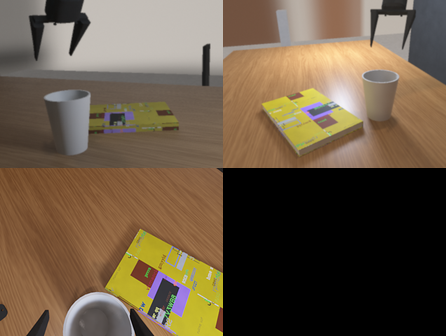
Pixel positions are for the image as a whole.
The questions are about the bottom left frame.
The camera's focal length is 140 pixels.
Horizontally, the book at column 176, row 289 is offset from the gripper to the right.
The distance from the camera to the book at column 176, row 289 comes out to 272 mm.
